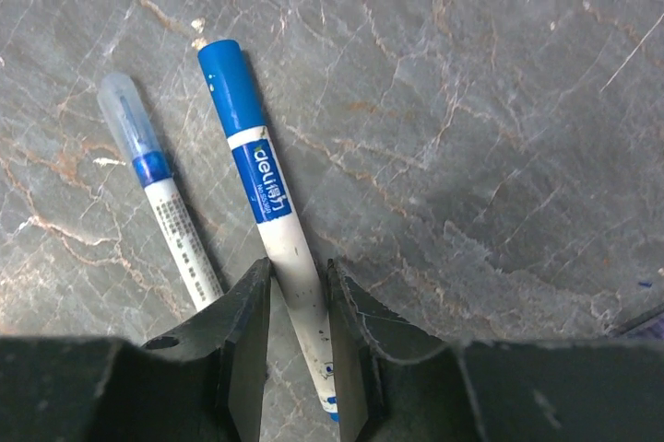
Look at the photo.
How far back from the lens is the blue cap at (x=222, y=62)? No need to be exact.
0.13 meters
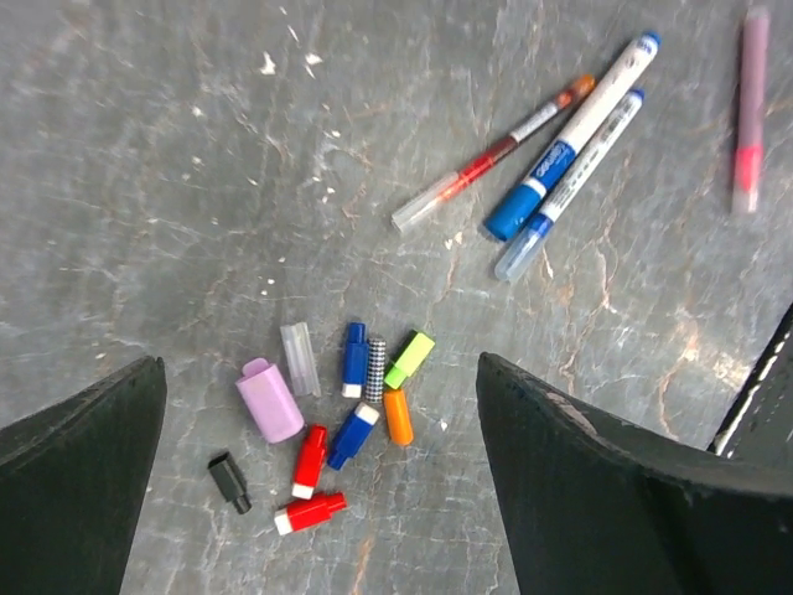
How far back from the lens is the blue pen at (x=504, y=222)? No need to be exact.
0.30 meters
